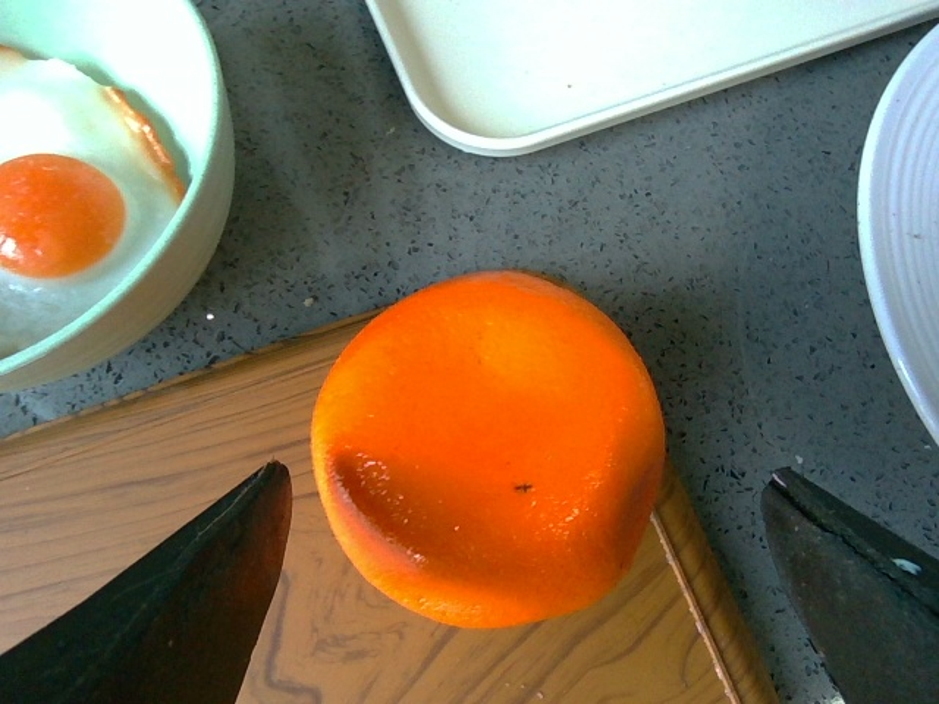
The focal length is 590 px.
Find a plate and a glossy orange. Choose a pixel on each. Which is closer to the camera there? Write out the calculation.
Plate: pixel (898, 184), depth: about 16.7 cm
Glossy orange: pixel (490, 429), depth: about 10.4 cm
Compare the depths: 10.4 < 16.7
Answer: glossy orange
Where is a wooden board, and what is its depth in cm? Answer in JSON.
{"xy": [99, 483], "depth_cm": 15.5}
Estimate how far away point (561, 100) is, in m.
0.209
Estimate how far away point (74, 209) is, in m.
0.159
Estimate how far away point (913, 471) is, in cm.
17.9
